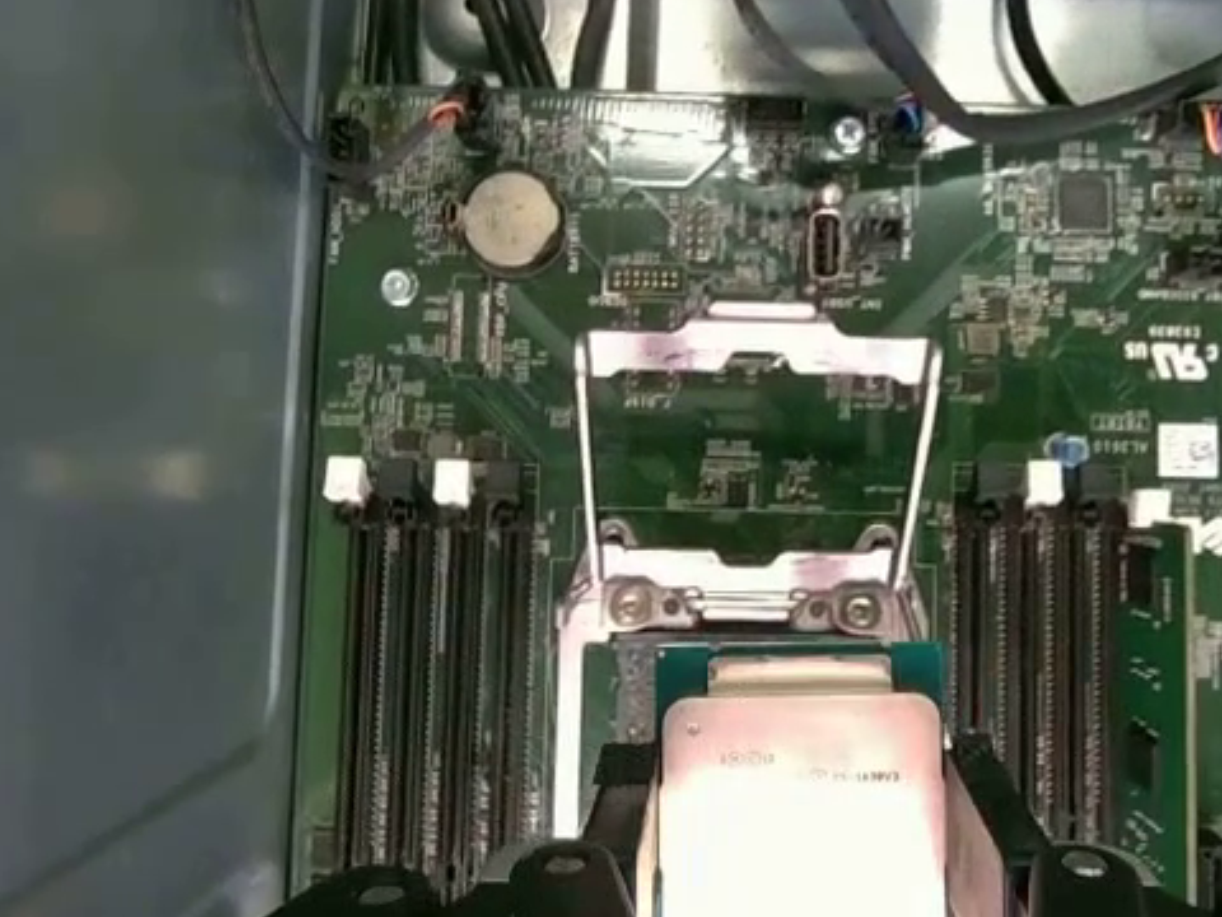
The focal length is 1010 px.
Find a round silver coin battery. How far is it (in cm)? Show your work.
Pixel: (507, 215)
Opposite edges: (474, 184), (552, 262)
Apparent size = √((552 - 474)² + (262 - 184)²) = 110 px
Actual size ≈ 2.3 cm
Depth = focal length × actual size / apparent size = 1010 × 2.3 / 110 = 21.1 cm
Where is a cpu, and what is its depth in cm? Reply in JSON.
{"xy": [798, 801], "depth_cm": 14.7}
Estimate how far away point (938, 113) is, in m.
0.20
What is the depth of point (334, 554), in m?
0.20
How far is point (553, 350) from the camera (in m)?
0.21
